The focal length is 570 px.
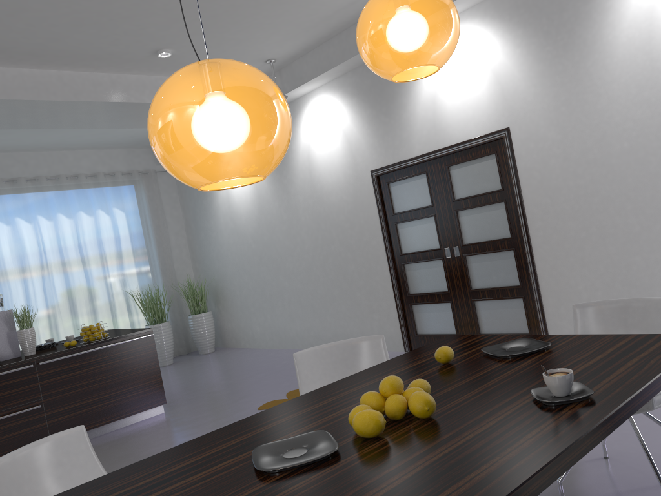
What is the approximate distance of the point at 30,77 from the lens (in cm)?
540

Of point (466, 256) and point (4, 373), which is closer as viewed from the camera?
point (4, 373)

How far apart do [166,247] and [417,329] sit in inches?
196

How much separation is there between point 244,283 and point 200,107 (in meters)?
7.54

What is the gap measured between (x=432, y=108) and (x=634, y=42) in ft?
6.24

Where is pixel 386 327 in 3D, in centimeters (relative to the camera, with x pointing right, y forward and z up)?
(65, 657, -91)

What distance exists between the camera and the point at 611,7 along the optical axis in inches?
170

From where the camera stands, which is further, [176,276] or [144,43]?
[176,276]

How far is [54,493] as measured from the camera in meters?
2.14

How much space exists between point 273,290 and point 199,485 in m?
6.69

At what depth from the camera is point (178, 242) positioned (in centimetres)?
975

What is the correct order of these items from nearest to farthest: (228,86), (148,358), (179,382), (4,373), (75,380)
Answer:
(228,86), (4,373), (75,380), (148,358), (179,382)

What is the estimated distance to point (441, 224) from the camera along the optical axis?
5.80 meters

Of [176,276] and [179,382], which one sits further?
[176,276]

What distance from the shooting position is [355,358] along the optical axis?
10.2 feet

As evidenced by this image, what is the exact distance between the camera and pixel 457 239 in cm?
568

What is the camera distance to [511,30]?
16.1 ft

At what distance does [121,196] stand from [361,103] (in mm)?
4648

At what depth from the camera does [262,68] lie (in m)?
6.66

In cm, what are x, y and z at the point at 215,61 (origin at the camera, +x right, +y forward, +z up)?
(-27, 135, 44)

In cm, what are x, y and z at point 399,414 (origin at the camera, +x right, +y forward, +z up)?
(20, 166, -49)

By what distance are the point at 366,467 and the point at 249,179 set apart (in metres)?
0.80

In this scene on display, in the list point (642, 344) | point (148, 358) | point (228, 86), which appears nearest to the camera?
point (228, 86)
